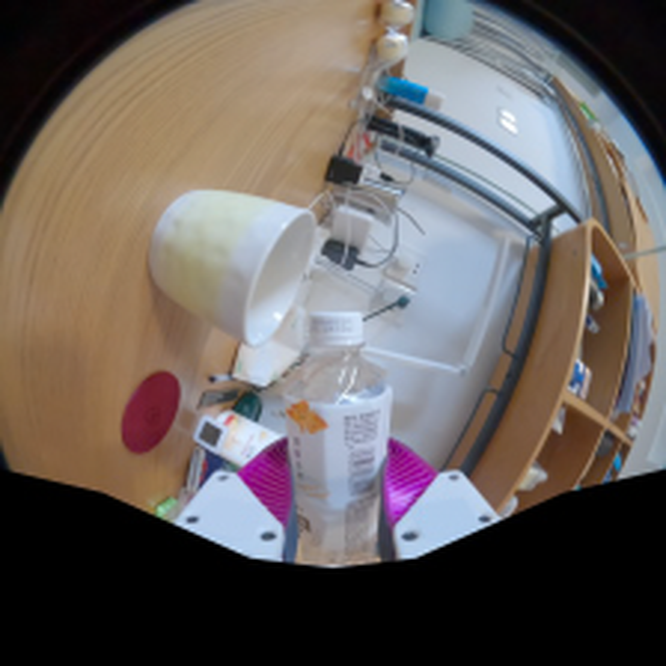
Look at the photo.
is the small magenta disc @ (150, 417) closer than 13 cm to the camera no
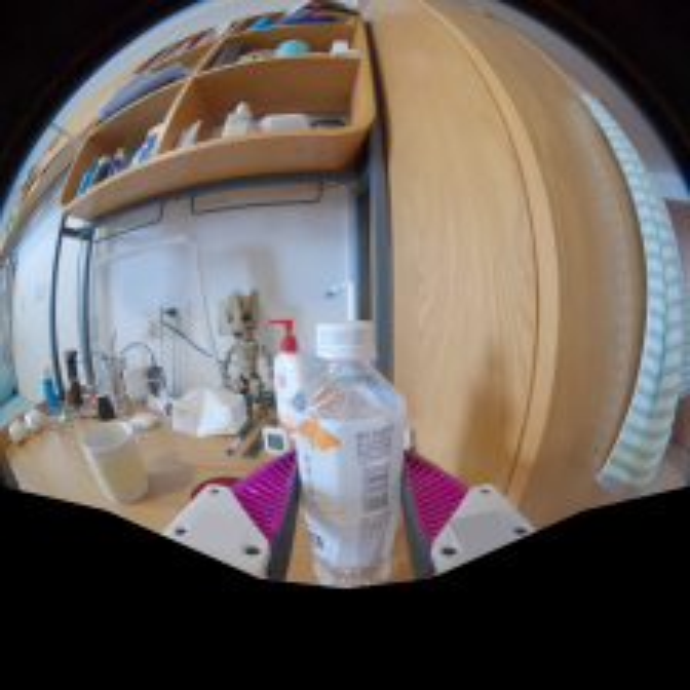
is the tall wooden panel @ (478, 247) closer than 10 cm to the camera no
